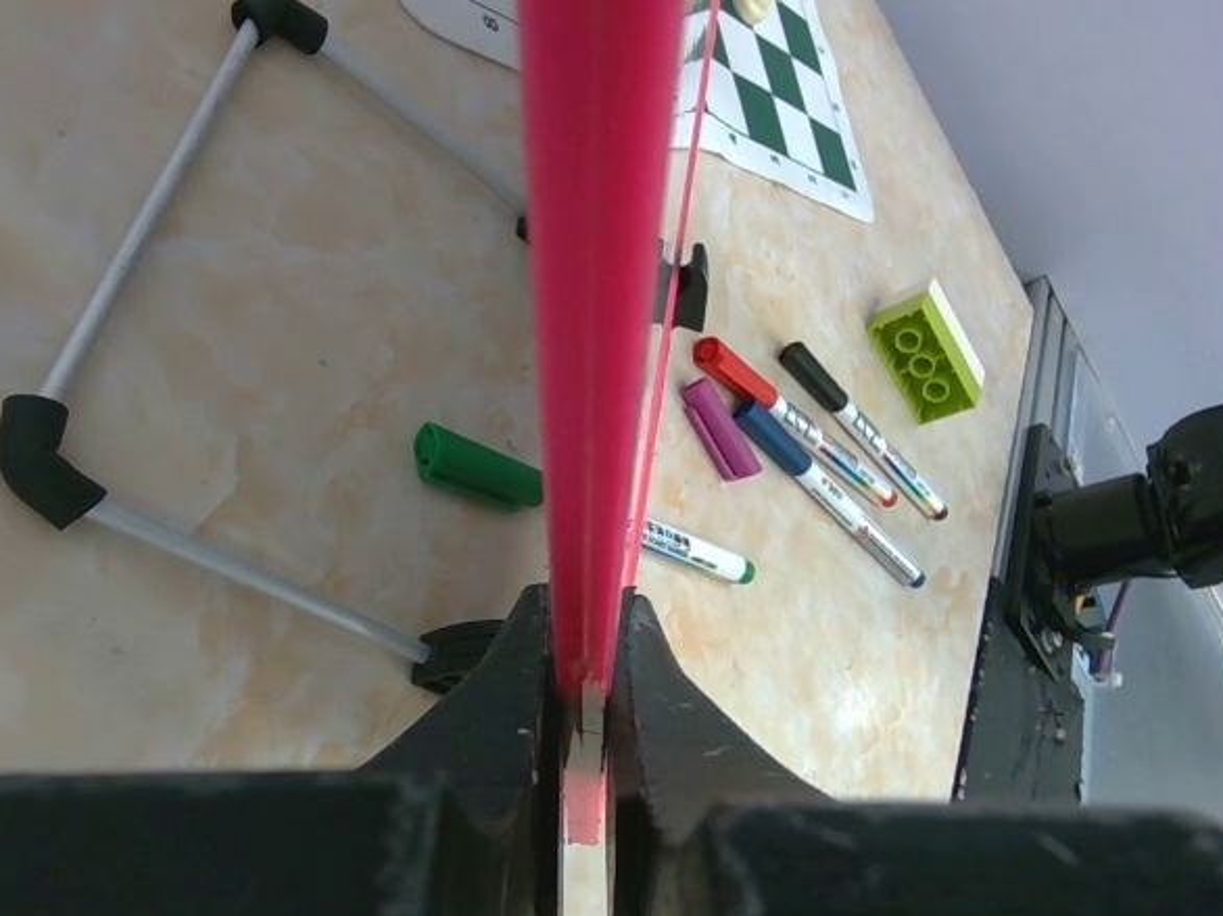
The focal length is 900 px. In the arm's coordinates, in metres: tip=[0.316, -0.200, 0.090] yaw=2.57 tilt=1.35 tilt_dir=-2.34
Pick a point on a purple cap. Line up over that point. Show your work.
Purple cap: pixel (706, 407)
Where the gripper would land: (340, 690)
Error right in the picture ≈ 0.135 m
Error up in the picture ≈ 0.124 m
Picture right, in the arm's axes = (cos(yaw), sin(yaw)) = (cos(2.57), sin(2.57)) = (-0.841, 0.541)
Picture up, in the arm's axes = (-sin(yaw), cos(yaw)) = (-0.541, -0.841)
Move = error right × picture right + error up × picture up = 0.135 × (-0.841, 0.541) + 0.124 × (-0.541, -0.841) = (-0.181, -0.031) m
New position = tip + move = (0.316, -0.200) + (-0.181, -0.031) = (0.135, -0.231) m
Distance to move = √((-0.181)² + (-0.031)²) = 0.184 m
Lined up before the move (within 0.02 m)? 0.184 ≥ 0.02, so no
